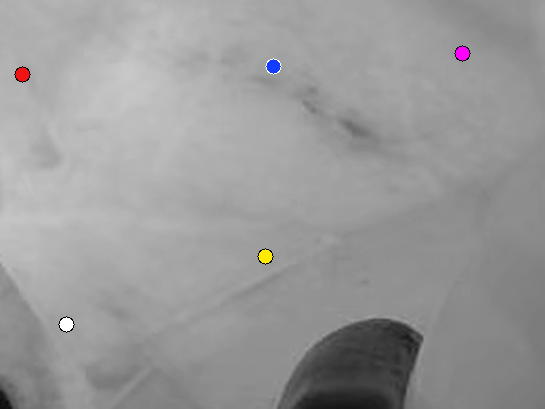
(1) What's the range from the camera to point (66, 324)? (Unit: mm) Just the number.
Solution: 685
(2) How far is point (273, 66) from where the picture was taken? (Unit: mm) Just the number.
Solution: 700
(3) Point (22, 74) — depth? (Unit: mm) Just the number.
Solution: 717
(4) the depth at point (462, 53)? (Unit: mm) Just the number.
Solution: 686
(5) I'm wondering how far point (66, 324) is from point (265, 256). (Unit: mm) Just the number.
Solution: 167
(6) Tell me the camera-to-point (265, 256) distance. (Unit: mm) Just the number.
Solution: 679
